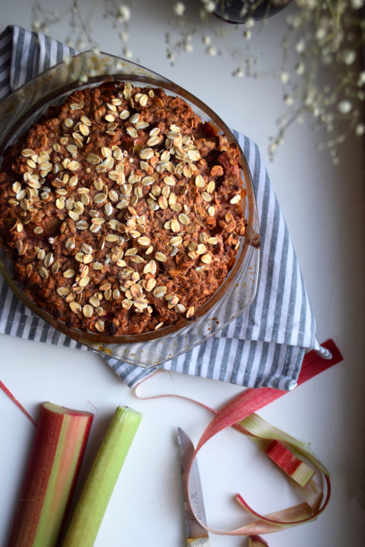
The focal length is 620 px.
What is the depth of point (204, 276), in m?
0.445
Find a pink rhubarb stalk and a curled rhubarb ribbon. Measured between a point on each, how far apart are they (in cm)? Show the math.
Pink rhubarb stalk: at (289, 463), depth ≈ 52.2 cm
Curled rhubarb ribbon: at (261, 440), depth ≈ 52.7 cm
Difference in the image plane ≈ 2.9 cm
Depth difference = 52.7 - 52.2 = 0.5 cm
Total distance = √(difference in the image plane² + depth difference²) = √(2.9² + 0.5²) = 2.9 cm
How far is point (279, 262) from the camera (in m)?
0.504
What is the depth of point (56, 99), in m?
0.453
